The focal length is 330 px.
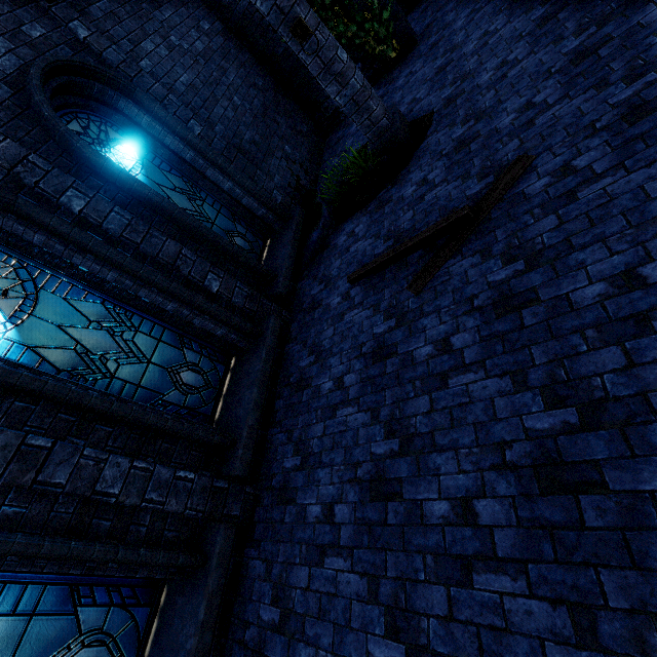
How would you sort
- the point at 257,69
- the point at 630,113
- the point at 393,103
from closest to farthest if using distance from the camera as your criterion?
the point at 630,113
the point at 393,103
the point at 257,69

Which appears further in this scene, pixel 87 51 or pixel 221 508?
pixel 87 51

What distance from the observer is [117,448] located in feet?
11.8

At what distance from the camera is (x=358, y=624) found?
8.87 ft

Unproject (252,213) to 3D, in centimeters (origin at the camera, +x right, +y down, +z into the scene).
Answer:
(-161, -243, 691)

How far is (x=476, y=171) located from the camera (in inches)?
169

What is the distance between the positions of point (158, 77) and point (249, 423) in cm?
647

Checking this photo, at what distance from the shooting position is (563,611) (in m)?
1.91

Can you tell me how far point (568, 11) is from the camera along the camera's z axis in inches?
175

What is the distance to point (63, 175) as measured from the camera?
4.16 metres

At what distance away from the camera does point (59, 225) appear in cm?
375

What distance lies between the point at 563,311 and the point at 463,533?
75.4 inches

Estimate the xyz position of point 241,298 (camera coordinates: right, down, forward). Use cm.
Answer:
(-145, -50, 547)

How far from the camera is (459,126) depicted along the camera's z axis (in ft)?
16.7

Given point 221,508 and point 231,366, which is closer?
point 221,508

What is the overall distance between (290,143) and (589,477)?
29.7 feet

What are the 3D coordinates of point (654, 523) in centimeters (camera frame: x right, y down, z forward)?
(180, 107, 181)

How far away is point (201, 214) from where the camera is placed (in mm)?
6117

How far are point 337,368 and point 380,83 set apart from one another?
8.50 metres

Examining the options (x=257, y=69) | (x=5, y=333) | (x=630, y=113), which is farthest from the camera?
(x=257, y=69)

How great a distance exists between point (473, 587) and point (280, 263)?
5.30 metres

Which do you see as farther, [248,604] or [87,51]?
[87,51]

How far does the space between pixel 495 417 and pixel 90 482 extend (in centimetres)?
386
